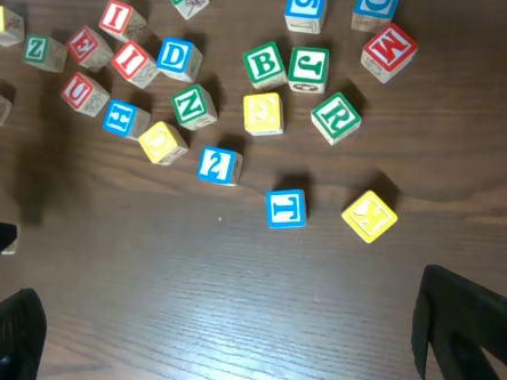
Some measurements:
axial distance tip to the wooden block at (x=389, y=49) ... 232 millimeters
fingers closest to the blue-lettered cube at (x=306, y=8) or the yellow-faced wooden cube at (x=263, y=105) ... The yellow-faced wooden cube
Hand cam up/down from the tool axis for the wooden block at (x=389, y=49) ... Up
